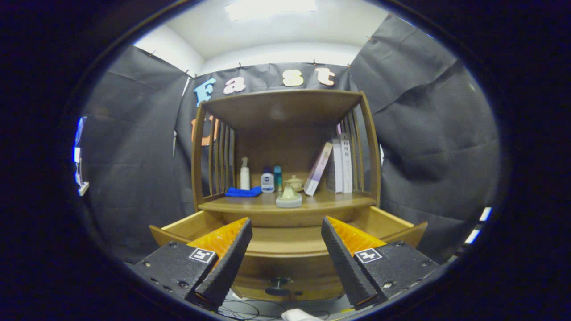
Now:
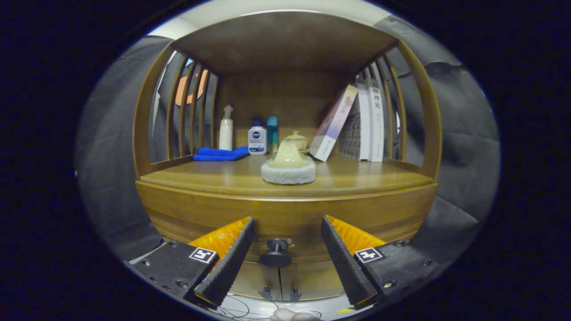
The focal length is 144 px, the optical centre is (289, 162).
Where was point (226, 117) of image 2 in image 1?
[244, 165]
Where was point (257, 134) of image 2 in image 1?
[267, 179]
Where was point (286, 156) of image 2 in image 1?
[287, 194]
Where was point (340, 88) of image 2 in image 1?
[322, 142]
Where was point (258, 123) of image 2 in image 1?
[267, 170]
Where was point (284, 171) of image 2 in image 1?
[287, 203]
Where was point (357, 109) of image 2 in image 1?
[333, 159]
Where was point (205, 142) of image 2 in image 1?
[230, 183]
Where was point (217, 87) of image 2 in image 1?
[235, 139]
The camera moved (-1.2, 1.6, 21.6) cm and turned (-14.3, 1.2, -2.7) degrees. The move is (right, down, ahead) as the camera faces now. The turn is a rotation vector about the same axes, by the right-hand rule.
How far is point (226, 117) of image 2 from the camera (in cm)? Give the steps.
Match in image 1: (244, 165)
Lens distortion: too large to triangulate
Estimated depth ≈ 44.0 cm
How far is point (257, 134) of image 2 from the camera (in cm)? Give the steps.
Match in image 1: (267, 179)
Lens distortion: small
With the camera's turn undone = (267, 179) rotated by (14.3, -1.2, 2.7) degrees = (264, 142)
Parallax in y = 142 - 134 = 8 px, too small to triangulate
Estimated depth ≈ 44.3 cm
